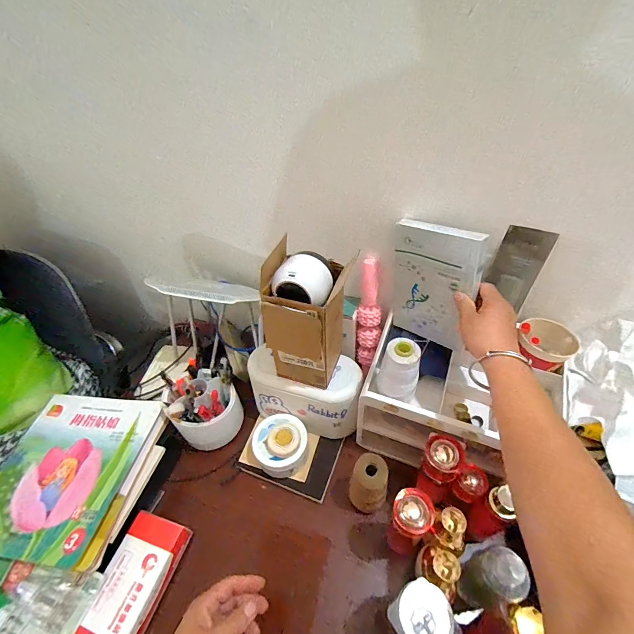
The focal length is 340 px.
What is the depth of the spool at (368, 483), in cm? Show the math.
Edge pixels: (371, 453), (364, 514)
Physical size ≈ 9.5 cm
Size in the image = √((371 − 364)² + (514 − 453)²) = 61 px
Distance from the camera = focal length × physical size ÷ size in the image = 340 × 9.5 ÷ 61 = 53.0 cm
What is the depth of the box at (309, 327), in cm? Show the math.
Edge pixels: (331, 259), (314, 387)
Physical size ≈ 19.4 cm
Size in the image = √((331 − 314)² + (387 − 259)²) = 129 px
Distance from the camera = focal length × physical size ÷ size in the image = 340 × 19.4 ÷ 129 = 51.1 cm
